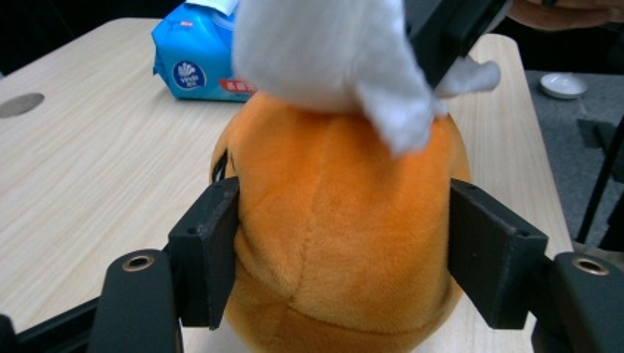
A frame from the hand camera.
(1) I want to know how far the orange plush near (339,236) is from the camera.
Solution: The orange plush near (339,236) sits about 7.4 cm away.
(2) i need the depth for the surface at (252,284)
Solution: It's about 8.0 cm away.
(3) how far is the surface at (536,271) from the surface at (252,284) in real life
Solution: It comes to 6.5 cm.
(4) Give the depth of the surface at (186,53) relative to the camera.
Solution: The camera is 28.6 cm from the surface at (186,53).
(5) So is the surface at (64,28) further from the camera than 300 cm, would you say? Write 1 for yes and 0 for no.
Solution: 0
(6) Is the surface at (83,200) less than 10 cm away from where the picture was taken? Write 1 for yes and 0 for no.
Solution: 0
